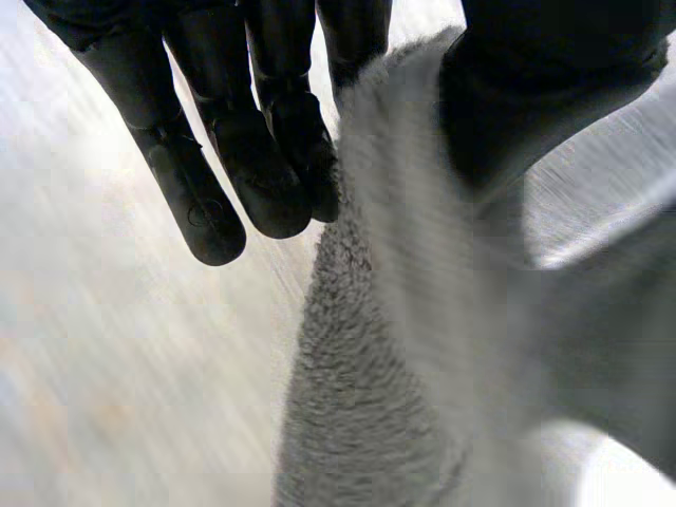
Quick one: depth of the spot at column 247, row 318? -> 534 mm
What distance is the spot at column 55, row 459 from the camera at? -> 417 mm
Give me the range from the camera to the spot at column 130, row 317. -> 486 mm
